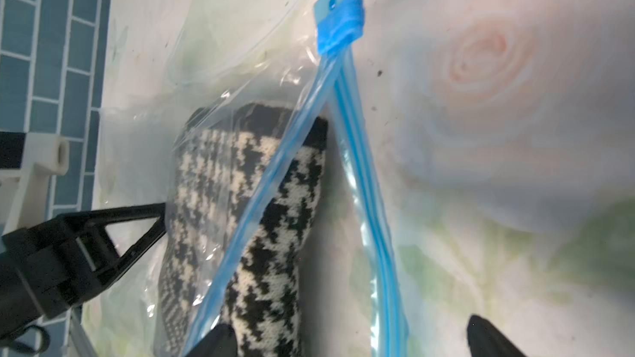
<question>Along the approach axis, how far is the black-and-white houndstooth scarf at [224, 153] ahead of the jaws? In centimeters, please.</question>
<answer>Around 10.7 cm to go.</answer>
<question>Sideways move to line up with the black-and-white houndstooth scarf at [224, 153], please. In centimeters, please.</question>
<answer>Estimate: 7.8 cm left.</answer>
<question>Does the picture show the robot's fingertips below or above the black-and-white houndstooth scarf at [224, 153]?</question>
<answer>In the picture, the robot's fingertips are below the black-and-white houndstooth scarf at [224, 153].</answer>
